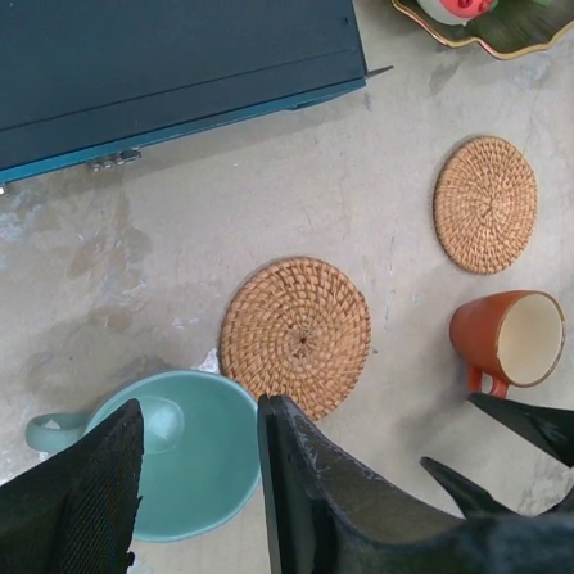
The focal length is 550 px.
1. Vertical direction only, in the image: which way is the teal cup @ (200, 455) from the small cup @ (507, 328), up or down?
down
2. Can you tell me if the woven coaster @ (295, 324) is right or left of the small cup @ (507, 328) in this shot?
left
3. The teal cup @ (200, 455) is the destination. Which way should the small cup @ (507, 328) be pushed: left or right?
left
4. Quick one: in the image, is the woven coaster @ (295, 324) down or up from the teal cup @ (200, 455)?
up
